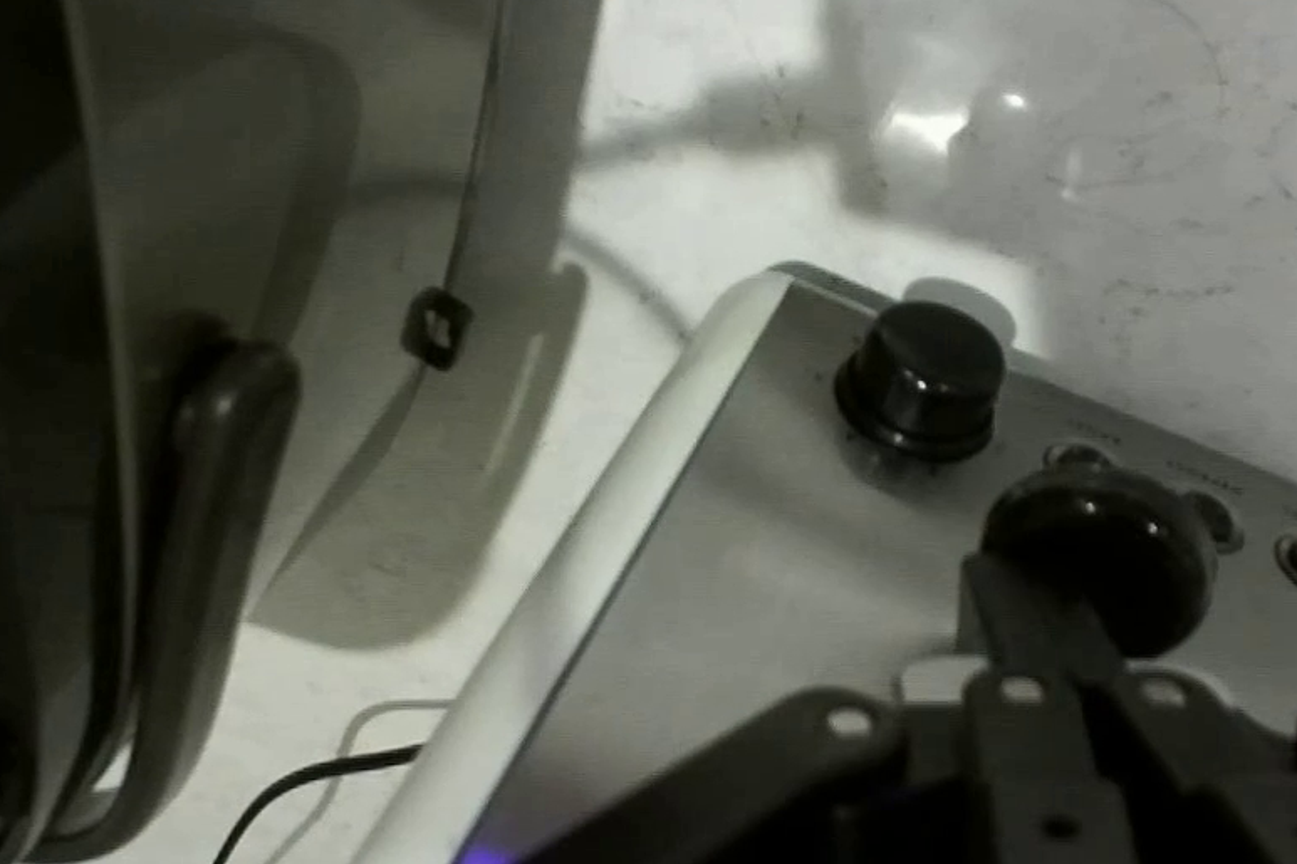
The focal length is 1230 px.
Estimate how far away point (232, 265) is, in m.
0.161
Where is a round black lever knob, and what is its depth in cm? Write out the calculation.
Pixel: (1141, 554)
Edge pixels: (1024, 479), (1206, 613)
Span in the image = sqrt((1206 - 1024)^2 + (613 - 479)^2) = 226 px
True span: about 3.0 cm
Depth = focal length * true span / span in the image = 1230 * 3.0 / 226 = 16.3 cm
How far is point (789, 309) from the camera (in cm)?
23.3
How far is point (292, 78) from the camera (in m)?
0.155
